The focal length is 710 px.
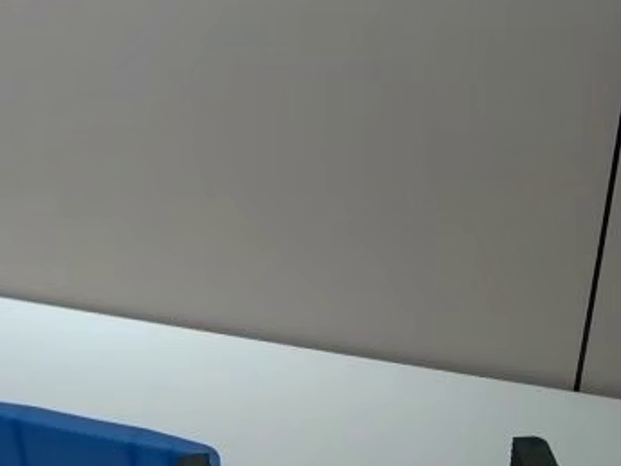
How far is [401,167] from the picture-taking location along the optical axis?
0.555 metres

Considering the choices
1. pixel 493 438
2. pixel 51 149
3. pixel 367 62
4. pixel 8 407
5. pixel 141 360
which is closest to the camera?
pixel 8 407

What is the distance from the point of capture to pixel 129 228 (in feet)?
2.176

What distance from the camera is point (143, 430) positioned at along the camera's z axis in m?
0.388

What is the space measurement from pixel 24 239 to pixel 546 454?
25.64 inches

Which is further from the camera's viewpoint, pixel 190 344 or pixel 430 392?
pixel 190 344

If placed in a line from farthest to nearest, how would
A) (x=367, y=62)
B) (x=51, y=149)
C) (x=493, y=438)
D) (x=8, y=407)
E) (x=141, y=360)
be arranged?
(x=51, y=149), (x=141, y=360), (x=367, y=62), (x=493, y=438), (x=8, y=407)

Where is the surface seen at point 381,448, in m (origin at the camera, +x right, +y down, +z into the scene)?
(0.050, 0.151, 0.485)

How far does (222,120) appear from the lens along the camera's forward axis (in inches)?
23.56

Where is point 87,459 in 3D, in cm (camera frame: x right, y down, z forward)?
(-12.4, 12.7, 39.3)

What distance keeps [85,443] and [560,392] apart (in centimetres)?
36.0

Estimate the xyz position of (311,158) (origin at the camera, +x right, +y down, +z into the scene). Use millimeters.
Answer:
(1, -60, 580)

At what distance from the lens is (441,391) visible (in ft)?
1.825

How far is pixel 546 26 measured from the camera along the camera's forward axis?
48.9cm

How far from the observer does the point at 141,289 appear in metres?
0.681

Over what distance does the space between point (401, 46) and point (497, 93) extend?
7.8 cm

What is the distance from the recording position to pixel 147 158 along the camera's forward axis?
2.079ft

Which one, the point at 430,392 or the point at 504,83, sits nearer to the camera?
the point at 504,83

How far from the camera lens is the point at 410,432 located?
1.651 feet

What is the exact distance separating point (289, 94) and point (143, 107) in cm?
13.5

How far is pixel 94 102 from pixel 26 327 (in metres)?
0.217

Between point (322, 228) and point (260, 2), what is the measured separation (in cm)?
18.2

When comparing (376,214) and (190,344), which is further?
(190,344)
